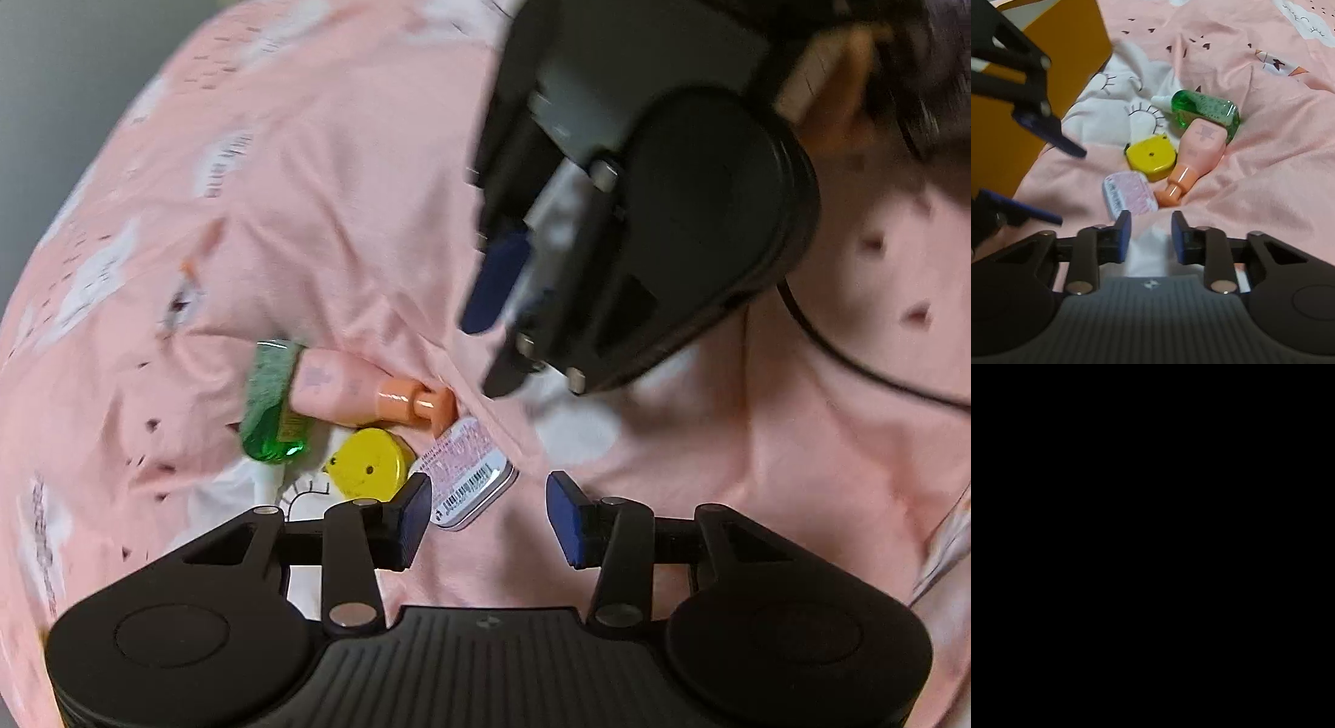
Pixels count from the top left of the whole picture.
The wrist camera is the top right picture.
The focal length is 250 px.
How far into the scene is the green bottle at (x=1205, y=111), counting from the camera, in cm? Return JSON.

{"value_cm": 26.6}

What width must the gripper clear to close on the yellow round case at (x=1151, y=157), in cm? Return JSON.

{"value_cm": 5.4}

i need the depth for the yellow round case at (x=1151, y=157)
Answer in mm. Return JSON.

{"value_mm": 274}

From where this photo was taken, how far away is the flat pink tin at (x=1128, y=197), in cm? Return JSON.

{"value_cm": 24.0}

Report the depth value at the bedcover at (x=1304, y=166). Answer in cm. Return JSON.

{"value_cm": 18.9}

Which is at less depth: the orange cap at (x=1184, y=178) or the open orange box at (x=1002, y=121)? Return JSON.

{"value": "open orange box"}

